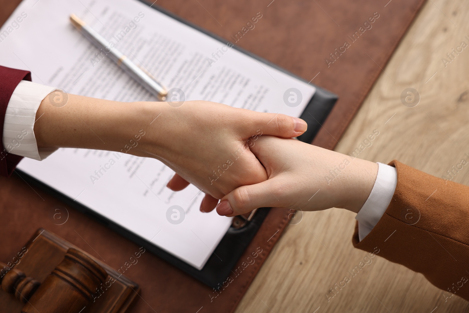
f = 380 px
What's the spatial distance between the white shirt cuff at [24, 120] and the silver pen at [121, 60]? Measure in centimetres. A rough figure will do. roughly 15 cm
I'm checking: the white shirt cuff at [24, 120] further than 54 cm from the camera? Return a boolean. false
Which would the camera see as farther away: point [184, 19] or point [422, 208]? point [184, 19]
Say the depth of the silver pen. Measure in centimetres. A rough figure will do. roughly 46 cm
